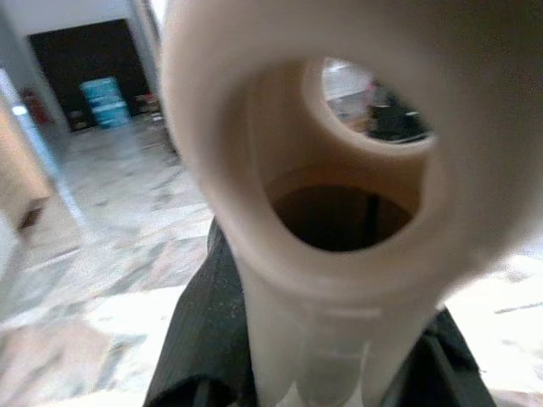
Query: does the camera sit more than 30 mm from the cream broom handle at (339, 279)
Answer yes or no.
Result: yes
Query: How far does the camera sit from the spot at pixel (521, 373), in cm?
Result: 81 cm
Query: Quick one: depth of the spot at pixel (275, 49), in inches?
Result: 2 in
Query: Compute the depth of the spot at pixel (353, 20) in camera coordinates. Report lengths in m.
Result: 0.04 m
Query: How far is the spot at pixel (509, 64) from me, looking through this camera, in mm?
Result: 45 mm
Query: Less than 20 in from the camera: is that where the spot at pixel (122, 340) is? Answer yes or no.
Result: no
